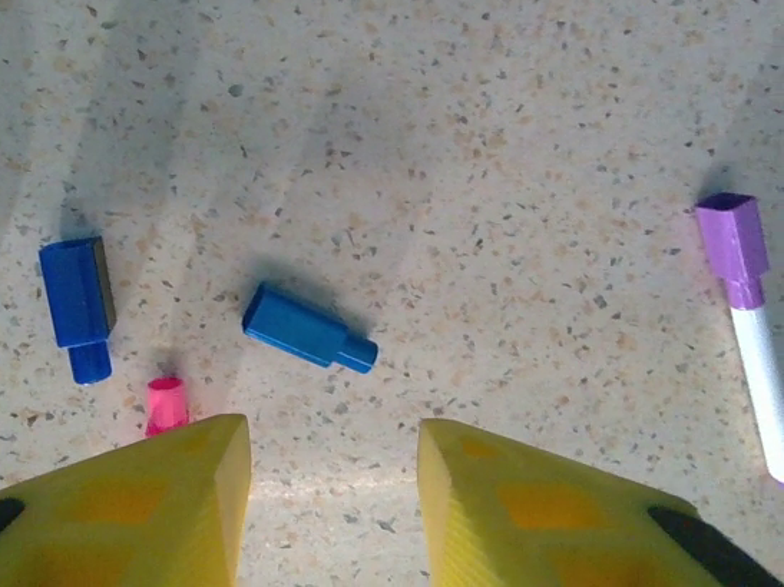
1. If you trim the photo inward from its right edge, which gets cut off first, the pink cap at (168, 404) or the hollow purple cap at (728, 215)?
the hollow purple cap
2. Relative to the hollow purple cap at (728, 215), is steering to the left a move toward or away from it?
away from
3. In top-left-origin pixel coordinates, would checking whether the y of the hollow purple cap at (728, 215) exceeds the y of the pink cap at (168, 404) return true?
no
4. If I poke the pink cap at (168, 404) on its right side, will it slide toward the centre of the photo?
no
